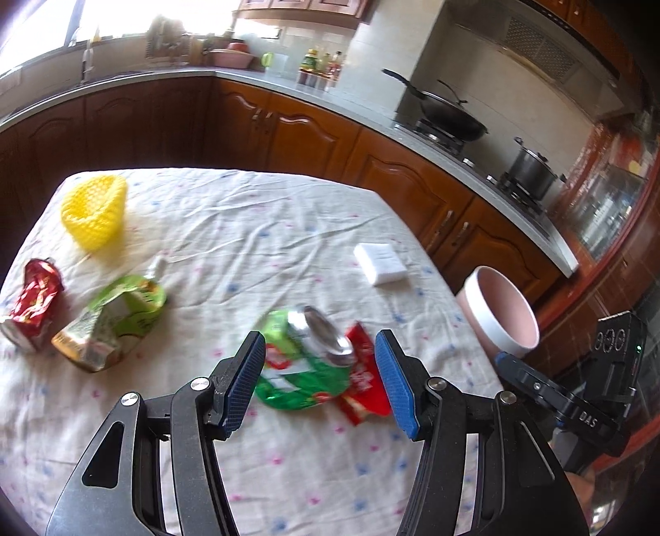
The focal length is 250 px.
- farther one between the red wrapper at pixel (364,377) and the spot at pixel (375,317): The spot at pixel (375,317).
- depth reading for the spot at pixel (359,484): 15.4 cm.
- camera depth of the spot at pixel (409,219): 86.2 cm.
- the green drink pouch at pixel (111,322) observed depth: 15.6 cm.
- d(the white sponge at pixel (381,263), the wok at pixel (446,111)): 81.7 cm.
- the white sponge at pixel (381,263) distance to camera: 33.5 cm.
